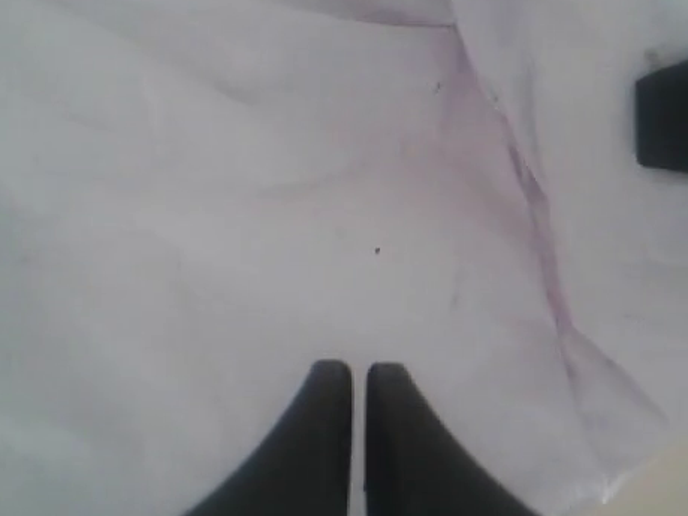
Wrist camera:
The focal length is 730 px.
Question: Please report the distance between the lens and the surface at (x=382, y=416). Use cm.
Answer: 9.4 cm.

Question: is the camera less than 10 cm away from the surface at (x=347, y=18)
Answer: nope

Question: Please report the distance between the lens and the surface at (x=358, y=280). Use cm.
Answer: I'd say 27.2 cm.

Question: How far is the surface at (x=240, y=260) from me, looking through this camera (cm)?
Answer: Roughly 25.1 cm.

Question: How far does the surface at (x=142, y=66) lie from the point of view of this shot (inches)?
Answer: About 9.8 in from the camera.

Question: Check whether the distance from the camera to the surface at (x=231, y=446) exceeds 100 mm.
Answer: yep

